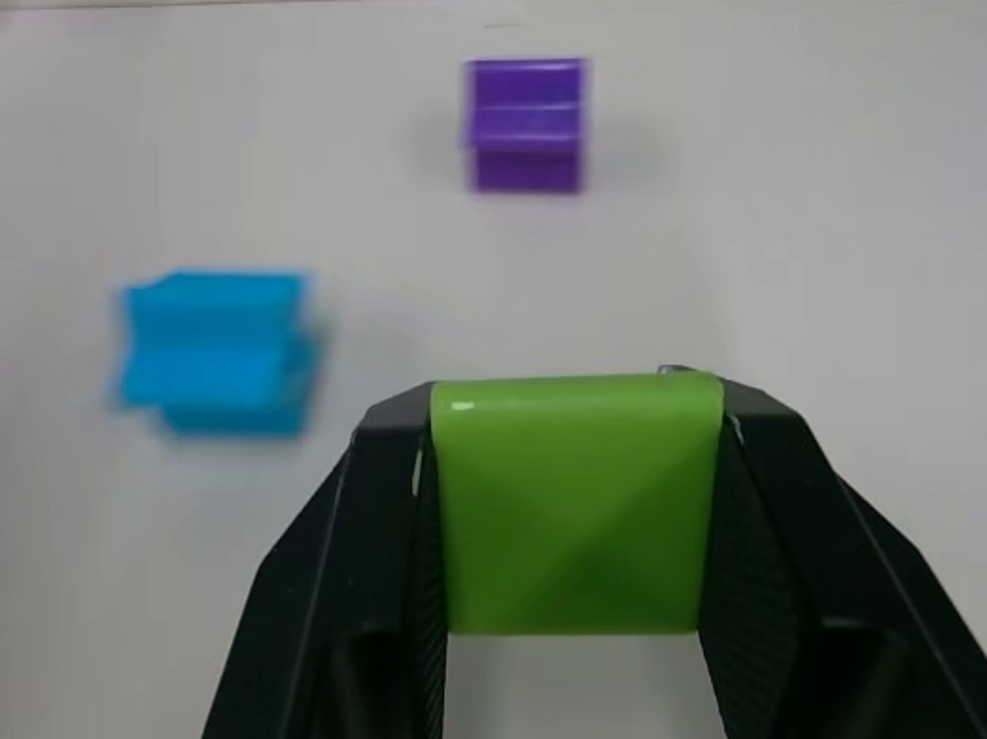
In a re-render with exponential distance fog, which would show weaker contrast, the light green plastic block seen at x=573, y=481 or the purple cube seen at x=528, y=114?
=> The purple cube.
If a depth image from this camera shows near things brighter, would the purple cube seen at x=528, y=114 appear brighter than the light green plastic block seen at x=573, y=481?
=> No.
